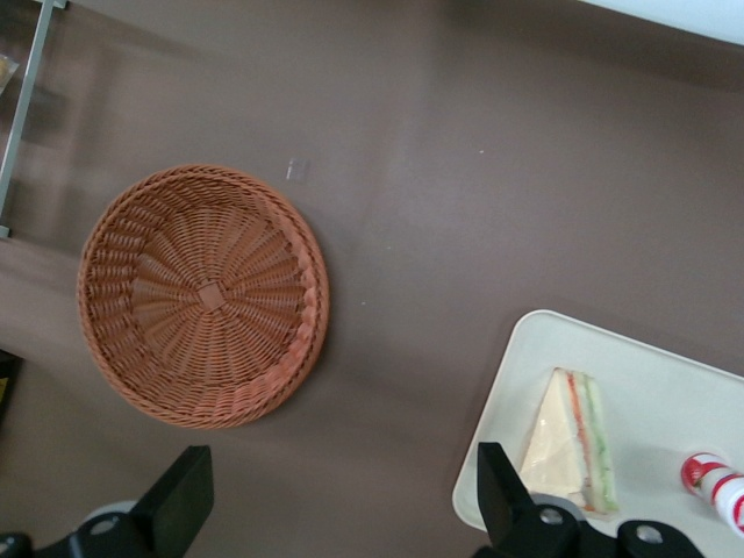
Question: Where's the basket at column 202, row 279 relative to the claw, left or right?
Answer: Pretty sure it's left.

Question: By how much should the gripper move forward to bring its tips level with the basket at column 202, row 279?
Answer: It's 0.382 m.

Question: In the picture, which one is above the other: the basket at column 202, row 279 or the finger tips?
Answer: The basket at column 202, row 279 appears above the finger tips in the picture.

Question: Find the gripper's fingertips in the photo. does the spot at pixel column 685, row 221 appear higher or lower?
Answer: The spot at pixel column 685, row 221 is higher in the photo.

